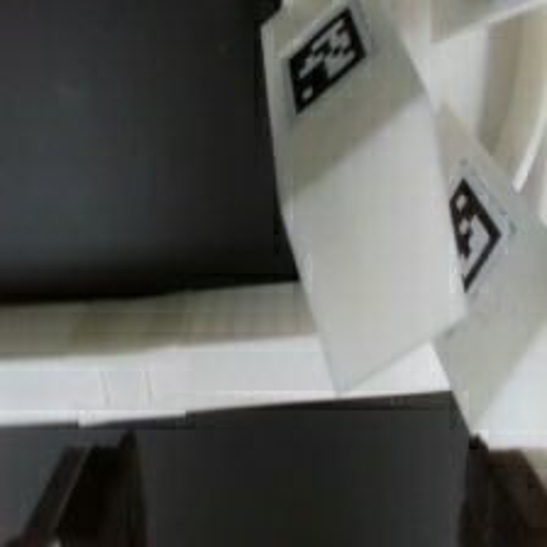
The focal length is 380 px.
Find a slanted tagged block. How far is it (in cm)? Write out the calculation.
Position in the image: (362, 184)
Edges: (280, 203), (441, 171)
Size in the image = sqrt((441 - 280)^2 + (203 - 171)^2) = 164 px
Actual size ≈ 3.6 cm
Distance = focal length * actual size / size in the image = 380 * 3.6 / 164 = 8.3 cm
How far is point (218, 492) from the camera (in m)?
0.235
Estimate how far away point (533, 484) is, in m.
0.071
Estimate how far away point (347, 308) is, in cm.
9.6
